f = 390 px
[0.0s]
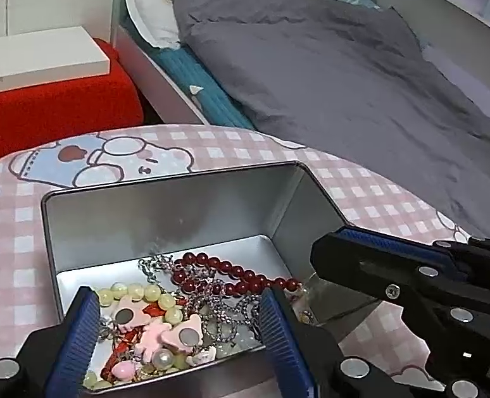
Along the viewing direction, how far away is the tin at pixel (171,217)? 8.1 in
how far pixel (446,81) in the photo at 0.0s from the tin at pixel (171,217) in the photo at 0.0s 57.0 in
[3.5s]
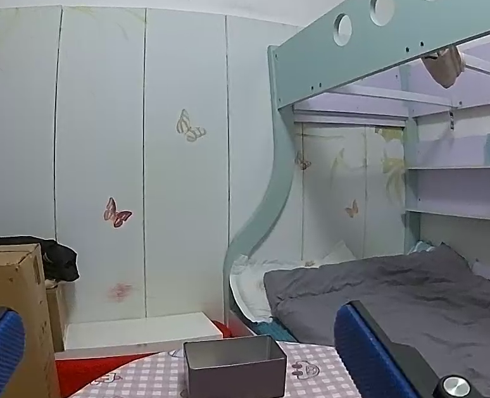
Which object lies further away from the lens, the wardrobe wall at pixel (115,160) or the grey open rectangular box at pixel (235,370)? the wardrobe wall
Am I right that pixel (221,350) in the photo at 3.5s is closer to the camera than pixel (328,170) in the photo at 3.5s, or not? yes
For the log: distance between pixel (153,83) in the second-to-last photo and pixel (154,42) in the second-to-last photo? 4.8 in
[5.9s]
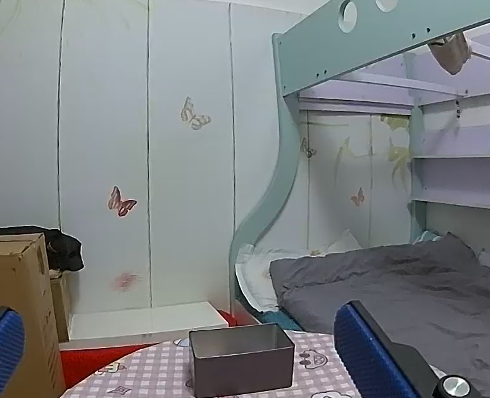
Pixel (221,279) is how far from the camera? 71.4 in
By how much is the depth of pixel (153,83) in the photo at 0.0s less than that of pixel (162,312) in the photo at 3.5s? 25.8 in
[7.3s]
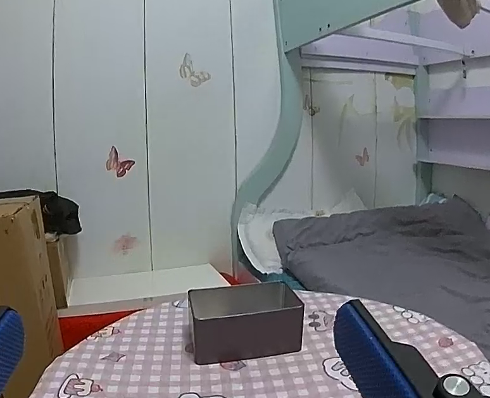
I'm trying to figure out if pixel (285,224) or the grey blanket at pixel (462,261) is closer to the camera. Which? the grey blanket at pixel (462,261)
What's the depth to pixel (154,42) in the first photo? 41.4 in
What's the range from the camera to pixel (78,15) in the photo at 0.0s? 44.7 in
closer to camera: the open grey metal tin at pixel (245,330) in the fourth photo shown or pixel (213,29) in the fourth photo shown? the open grey metal tin at pixel (245,330) in the fourth photo shown
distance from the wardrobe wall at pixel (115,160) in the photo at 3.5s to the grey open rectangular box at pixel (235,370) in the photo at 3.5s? 51.6 in
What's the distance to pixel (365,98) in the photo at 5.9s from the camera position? 78.1 in
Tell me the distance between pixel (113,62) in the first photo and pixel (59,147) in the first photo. 37.9 in
